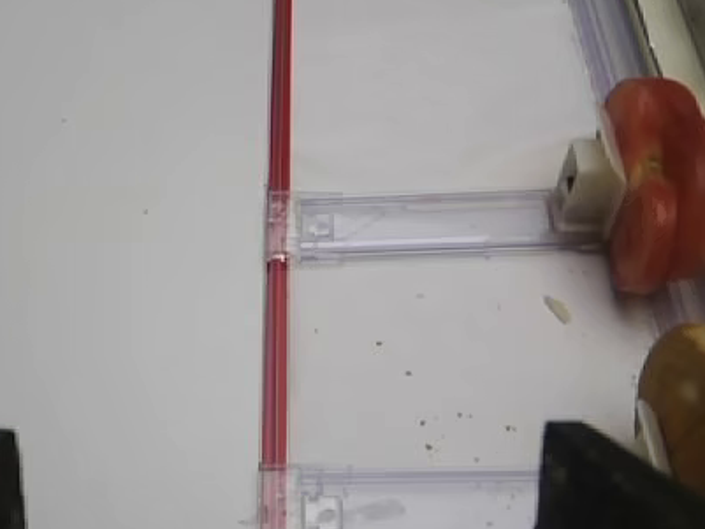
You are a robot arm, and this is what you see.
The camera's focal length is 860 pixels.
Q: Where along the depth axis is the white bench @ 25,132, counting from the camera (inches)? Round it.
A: 18 inches
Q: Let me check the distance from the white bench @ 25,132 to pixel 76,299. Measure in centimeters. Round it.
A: 12 centimeters
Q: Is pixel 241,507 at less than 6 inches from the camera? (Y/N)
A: N
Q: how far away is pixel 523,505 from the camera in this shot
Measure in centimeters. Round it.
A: 33 centimeters
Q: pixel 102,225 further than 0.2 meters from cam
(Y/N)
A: Y
